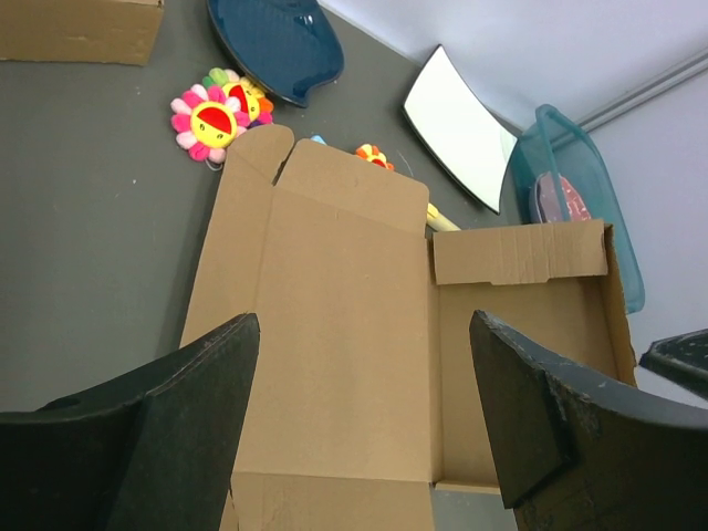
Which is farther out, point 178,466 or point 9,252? point 9,252
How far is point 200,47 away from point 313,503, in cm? roughly 42.5 cm
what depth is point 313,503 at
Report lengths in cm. roughly 34.1 cm
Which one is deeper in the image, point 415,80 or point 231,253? point 415,80
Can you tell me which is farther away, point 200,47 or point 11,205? point 200,47
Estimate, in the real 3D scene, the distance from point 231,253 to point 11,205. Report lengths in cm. roughly 14.9 cm
